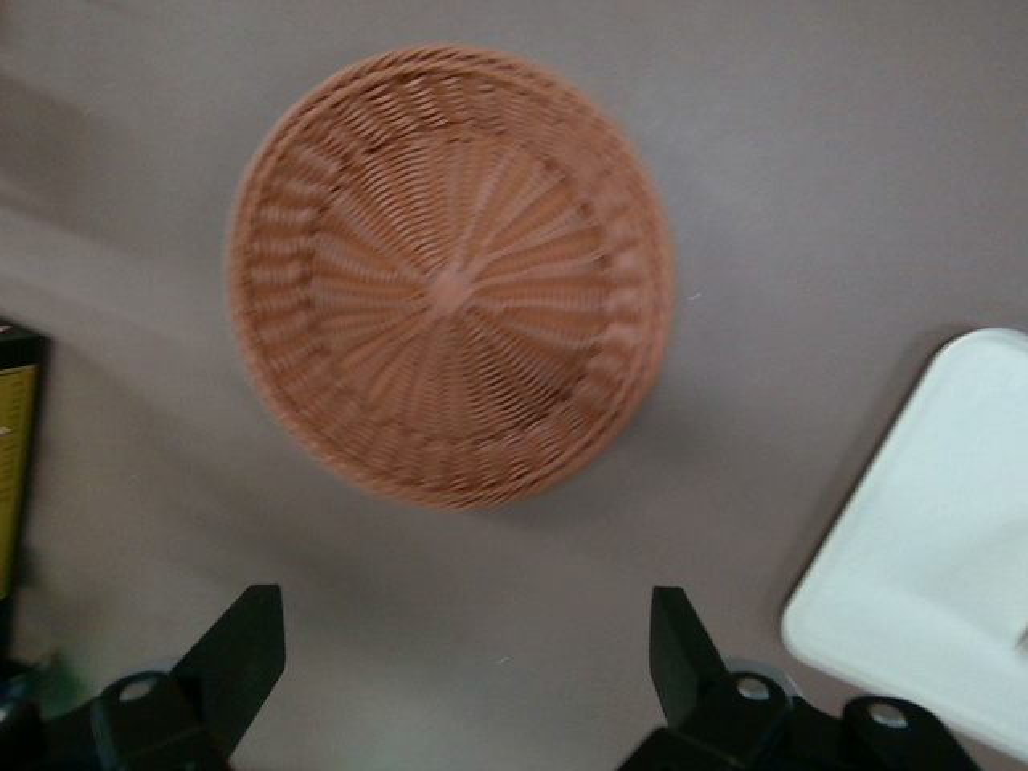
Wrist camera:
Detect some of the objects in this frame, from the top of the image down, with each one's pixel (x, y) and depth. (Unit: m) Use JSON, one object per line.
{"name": "round wicker basket", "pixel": [450, 270], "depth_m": 0.438}
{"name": "black and yellow box", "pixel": [23, 352], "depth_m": 0.491}
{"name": "white plastic tray", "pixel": [917, 591], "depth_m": 0.441}

